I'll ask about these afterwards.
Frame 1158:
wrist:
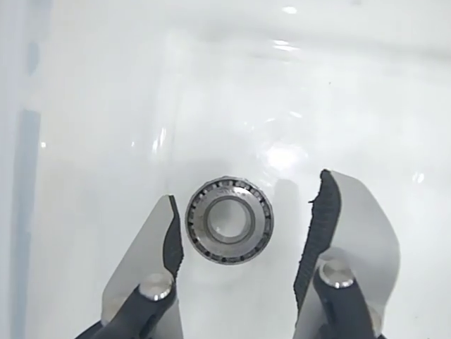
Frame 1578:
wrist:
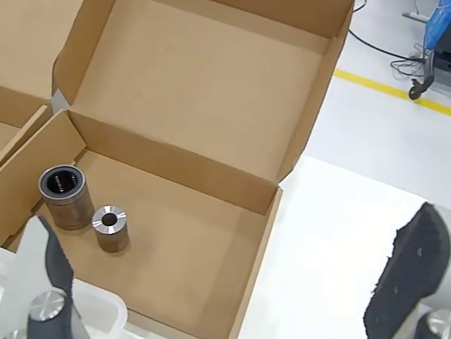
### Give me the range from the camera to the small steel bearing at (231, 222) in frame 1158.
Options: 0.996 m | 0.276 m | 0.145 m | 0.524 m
0.145 m

